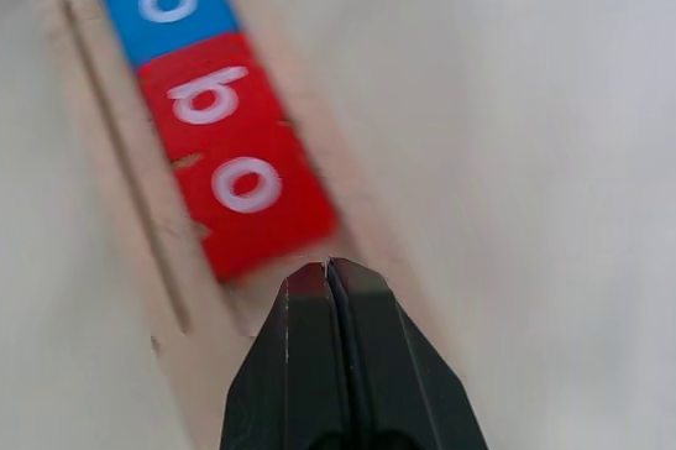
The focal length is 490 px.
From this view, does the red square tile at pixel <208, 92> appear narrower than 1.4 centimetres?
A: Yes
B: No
B: No
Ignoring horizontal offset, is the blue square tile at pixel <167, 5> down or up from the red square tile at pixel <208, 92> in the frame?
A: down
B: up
B: up
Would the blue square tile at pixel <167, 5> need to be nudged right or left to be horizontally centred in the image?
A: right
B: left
A: right
